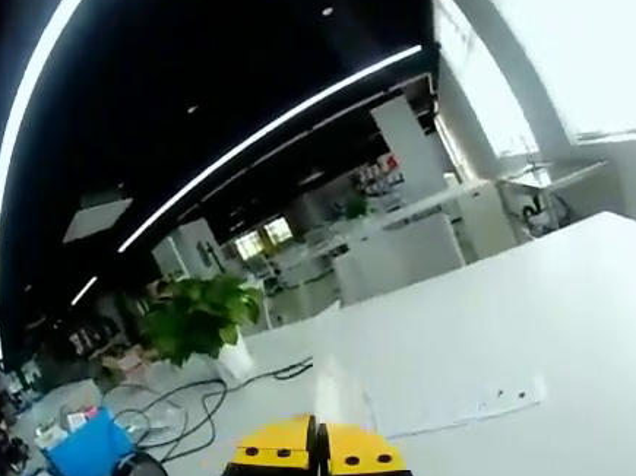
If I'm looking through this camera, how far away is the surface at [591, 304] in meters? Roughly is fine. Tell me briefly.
Roughly 0.4m.

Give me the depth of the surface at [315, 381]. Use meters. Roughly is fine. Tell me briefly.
0.6m from the camera.

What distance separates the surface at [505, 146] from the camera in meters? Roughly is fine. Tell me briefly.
2.3m or so.

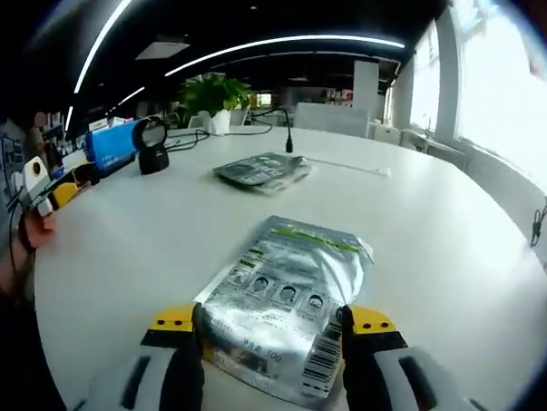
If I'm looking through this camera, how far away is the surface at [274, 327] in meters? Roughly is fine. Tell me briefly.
Roughly 0.1m.

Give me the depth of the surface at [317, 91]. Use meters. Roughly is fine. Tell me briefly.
4.8m from the camera.

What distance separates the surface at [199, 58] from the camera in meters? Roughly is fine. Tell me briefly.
3.6m or so.

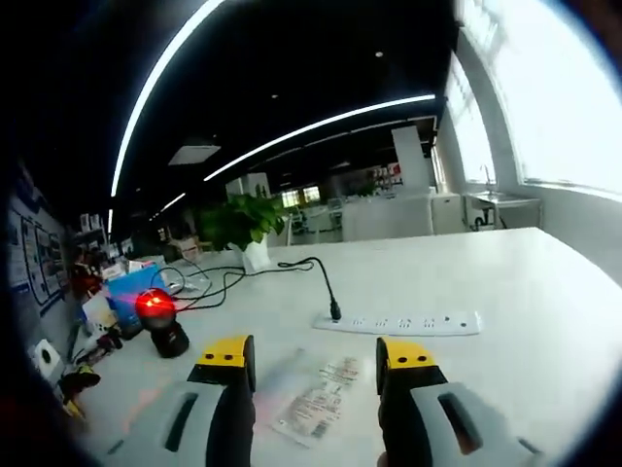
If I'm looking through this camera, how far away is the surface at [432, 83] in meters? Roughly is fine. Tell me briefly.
Roughly 2.3m.

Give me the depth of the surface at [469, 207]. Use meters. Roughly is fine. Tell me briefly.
1.8m from the camera.

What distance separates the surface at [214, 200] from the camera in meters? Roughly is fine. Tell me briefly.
4.8m or so.

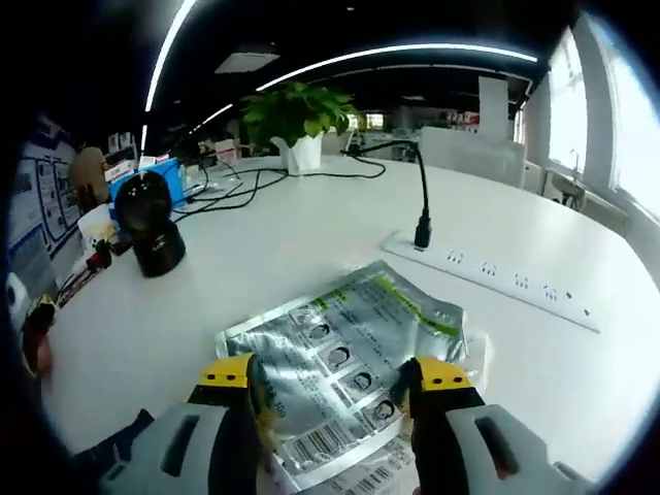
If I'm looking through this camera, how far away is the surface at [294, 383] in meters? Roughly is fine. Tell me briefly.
Roughly 0.1m.

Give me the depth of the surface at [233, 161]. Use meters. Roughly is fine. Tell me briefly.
1.0m from the camera.

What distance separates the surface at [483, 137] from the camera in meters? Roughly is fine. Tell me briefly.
0.6m or so.

